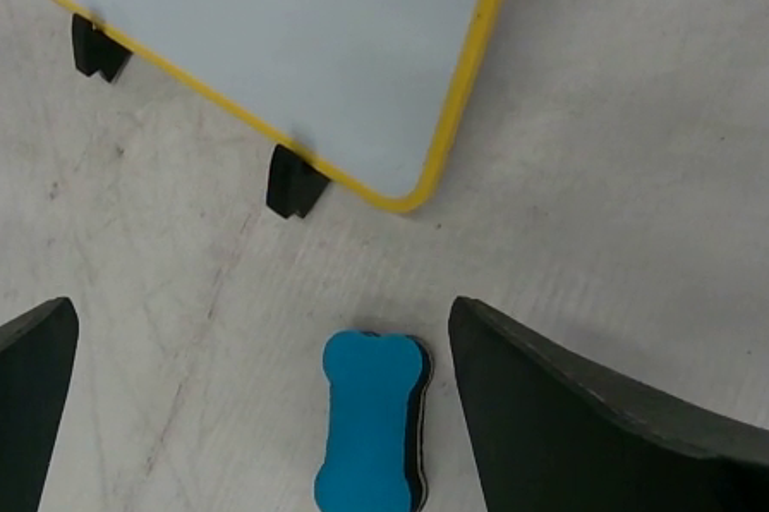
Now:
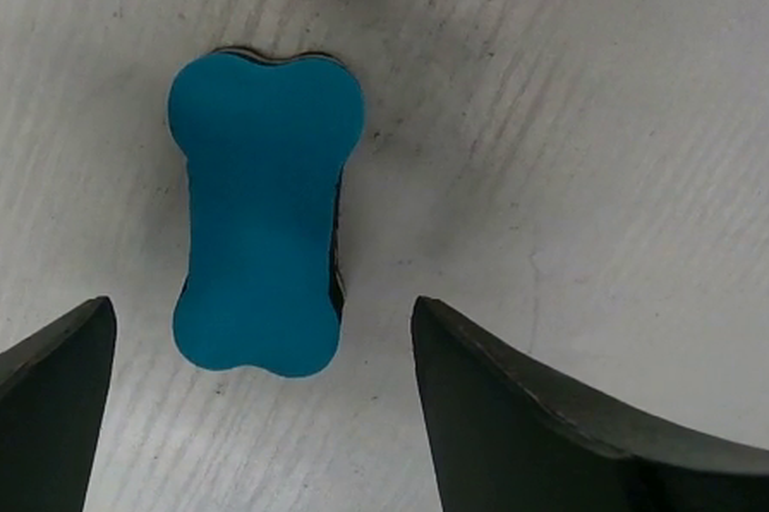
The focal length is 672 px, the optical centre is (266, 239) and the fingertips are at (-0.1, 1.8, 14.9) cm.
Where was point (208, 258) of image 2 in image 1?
[337, 446]
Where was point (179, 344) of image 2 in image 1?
[317, 502]
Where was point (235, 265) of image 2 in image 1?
[351, 450]
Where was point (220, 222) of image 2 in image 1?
[344, 422]
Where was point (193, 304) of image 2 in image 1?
[326, 477]
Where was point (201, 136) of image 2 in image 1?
[338, 371]
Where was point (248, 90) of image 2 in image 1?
[364, 348]
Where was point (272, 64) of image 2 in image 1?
[377, 336]
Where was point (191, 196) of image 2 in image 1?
[330, 406]
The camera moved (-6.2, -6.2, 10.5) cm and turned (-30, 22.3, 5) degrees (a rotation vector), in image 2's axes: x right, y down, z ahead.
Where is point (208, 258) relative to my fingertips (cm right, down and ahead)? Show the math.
In image 1: (337, 446)
Lens distortion: small
With the camera's turn undone = (337, 446) rotated by (30, -22.3, -5) degrees = (67, 87)
Parallax in y = 87 - 258 = -171 px
Pixels from centre = 87 - 239 = -152 px
Depth = (focal length × move down - pixels from centre × move ahead) / parallax = (672 × (-6.2) - (-152) × 10.5) / (-171) = (-4166.4 - (-1596)) / (-171) = -2570.4 / (-171) = 15.0 cm
Right of the camera = (x - centre x) × depth / focal length = (208 - 266) × 15.0 / 672 = -1.3 cm
Down from the camera = (y - centre y) × depth / focal length = (258 - 239) × 15.0 / 672 = 0.4 cm
Offset = (right, down, depth) - fingertips = (-1.3, 0.4, 15.0) - (-0.1, 1.8, 14.9) = (-1.2, -1.4, 0.1) cm
Between the fingers? maybe
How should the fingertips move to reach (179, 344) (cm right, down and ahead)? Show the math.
In image 1: (317, 502)
Lens distortion: small
With the camera's turn undone = (317, 502) rotated by (30, -22.3, -5) degrees = (54, 143)
Parallax in y = 143 - 344 = -201 px
Pixels from centre = 143 - 239 = -96 px
Depth = (focal length × move down - pixels from centre × move ahead) / parallax = (672 × (-6.2) - (-96) × 10.5) / (-201) = (-4166.4 - (-1008)) / (-201) = -3158.4 / (-201) = 15.7 cm
Right of the camera = (x - centre x) × depth / focal length = (179 - 266) × 15.7 / 672 = -2.0 cm
Down from the camera = (y - centre y) × depth / focal length = (344 - 239) × 15.7 / 672 = 2.5 cm
Offset = (right, down, depth) - fingertips = (-2.0, 2.5, 15.7) - (-0.1, 1.8, 14.9) = (-1.9, 0.7, 0.8) cm
Between the fingers? maybe
